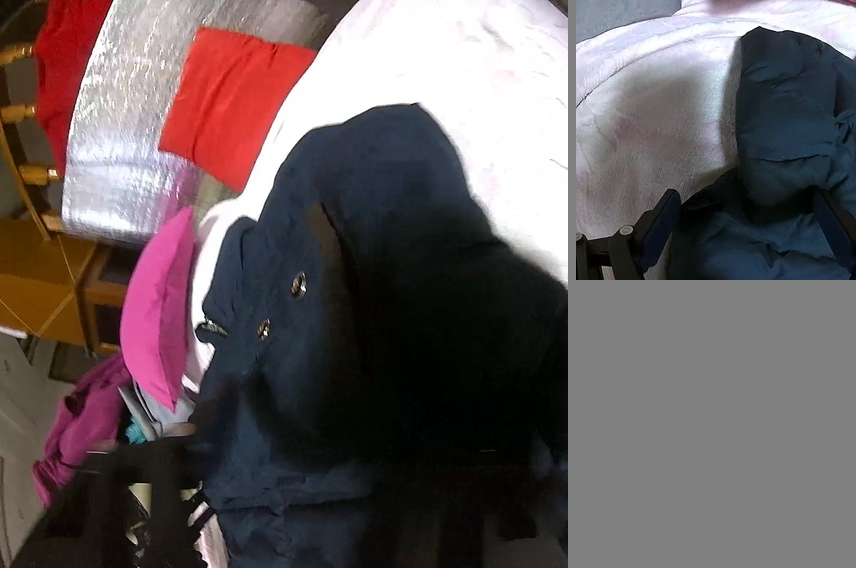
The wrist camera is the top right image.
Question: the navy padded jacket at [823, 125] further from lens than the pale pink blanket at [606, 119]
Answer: no

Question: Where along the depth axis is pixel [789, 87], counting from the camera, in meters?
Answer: 0.128 m

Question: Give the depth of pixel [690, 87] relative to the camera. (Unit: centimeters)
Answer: 17.4 cm

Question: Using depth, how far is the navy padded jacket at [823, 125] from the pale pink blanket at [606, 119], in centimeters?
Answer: 18.2 cm

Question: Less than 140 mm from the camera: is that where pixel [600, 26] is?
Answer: no

